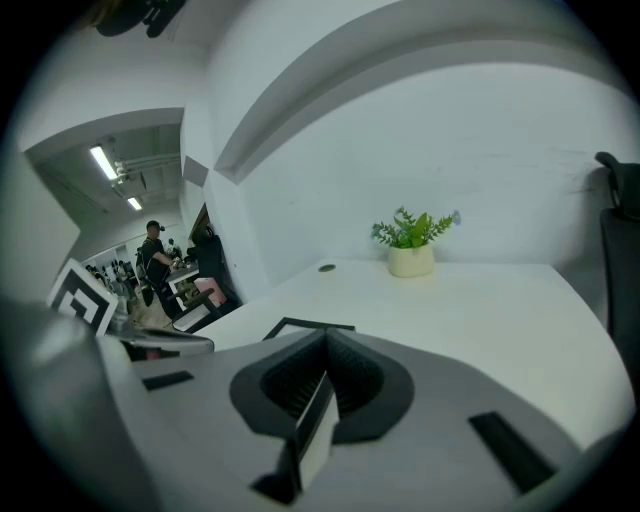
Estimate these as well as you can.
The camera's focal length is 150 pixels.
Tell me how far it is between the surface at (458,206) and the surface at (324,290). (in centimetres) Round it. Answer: Somewhere around 44 centimetres.
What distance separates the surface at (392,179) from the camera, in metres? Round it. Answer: The camera is 0.41 metres from the surface at (392,179).
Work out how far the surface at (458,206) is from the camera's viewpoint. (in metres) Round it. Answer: Close to 0.32 metres.
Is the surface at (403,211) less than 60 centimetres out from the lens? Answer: Yep
